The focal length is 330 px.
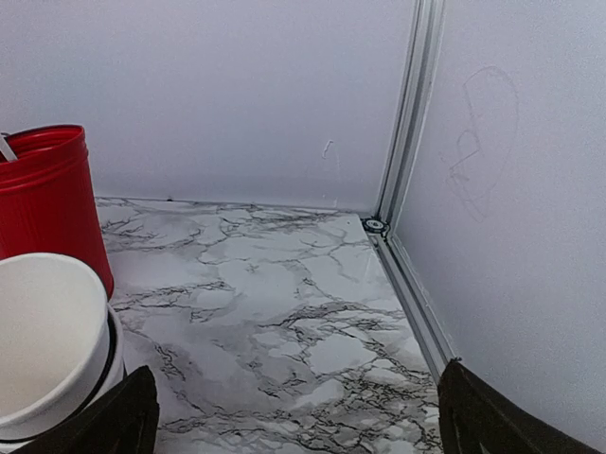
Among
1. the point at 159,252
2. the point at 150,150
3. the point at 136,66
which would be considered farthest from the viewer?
the point at 150,150

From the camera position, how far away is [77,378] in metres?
0.08

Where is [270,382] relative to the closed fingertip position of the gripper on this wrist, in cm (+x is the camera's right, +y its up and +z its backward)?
(-2.0, -6.6, -13.0)

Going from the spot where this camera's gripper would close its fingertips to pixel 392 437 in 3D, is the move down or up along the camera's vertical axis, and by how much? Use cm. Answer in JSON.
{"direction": "down", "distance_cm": 9.7}

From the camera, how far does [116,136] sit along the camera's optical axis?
43.0cm

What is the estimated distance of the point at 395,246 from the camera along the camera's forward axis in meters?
0.47

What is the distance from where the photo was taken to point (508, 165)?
0.840 feet

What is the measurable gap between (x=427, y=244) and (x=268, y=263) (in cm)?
21.2

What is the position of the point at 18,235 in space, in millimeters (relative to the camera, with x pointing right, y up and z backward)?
(-201, -9, -178)

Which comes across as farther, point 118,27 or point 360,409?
point 118,27

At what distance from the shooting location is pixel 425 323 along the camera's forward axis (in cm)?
31.4

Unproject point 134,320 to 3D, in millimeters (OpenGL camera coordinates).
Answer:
(-141, -84, -256)

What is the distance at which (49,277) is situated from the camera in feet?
0.40

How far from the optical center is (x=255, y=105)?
0.43 metres

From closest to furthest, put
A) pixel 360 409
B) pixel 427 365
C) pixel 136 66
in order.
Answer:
pixel 360 409
pixel 427 365
pixel 136 66

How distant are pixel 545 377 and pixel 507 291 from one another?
89 mm

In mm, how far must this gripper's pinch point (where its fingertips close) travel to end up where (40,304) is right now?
132

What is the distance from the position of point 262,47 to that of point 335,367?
0.39m

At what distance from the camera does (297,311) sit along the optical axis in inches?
11.55

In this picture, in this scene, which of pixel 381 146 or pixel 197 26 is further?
pixel 381 146

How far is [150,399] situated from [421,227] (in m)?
0.41

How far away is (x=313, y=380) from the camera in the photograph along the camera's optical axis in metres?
0.23

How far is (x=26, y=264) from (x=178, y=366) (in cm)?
14.4

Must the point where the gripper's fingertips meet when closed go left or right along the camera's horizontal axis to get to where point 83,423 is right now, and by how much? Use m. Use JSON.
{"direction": "left", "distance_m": 0.052}

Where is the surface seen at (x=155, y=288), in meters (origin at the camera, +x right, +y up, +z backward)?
(-0.136, -0.062, -0.296)

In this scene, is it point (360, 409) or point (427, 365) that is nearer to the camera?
point (360, 409)

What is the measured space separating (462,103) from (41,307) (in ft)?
1.40
